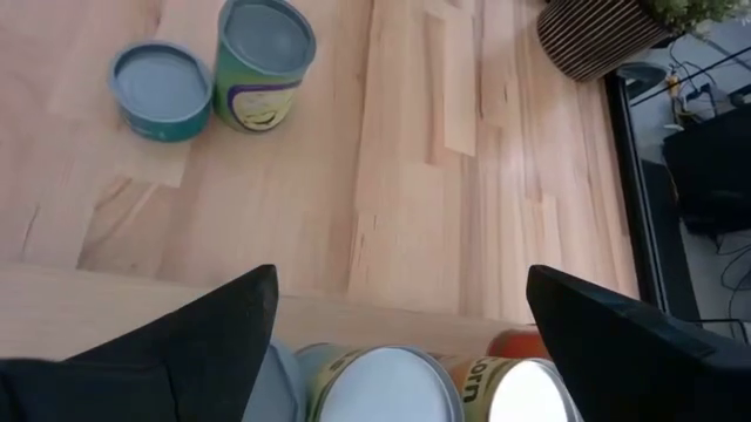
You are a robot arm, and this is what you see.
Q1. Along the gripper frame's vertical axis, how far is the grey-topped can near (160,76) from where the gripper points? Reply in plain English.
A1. Go 0.053 m up.

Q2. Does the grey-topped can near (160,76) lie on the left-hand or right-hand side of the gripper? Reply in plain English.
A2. That's left.

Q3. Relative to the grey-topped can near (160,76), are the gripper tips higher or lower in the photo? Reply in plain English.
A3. In the photo, the gripper tips appear lower than the grey-topped can near (160,76).

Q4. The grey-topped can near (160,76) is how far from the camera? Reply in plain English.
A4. Approximately 0.269 m.

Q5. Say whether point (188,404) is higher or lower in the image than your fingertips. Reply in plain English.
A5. In the image, point (188,404) appears lower than the fingertips.

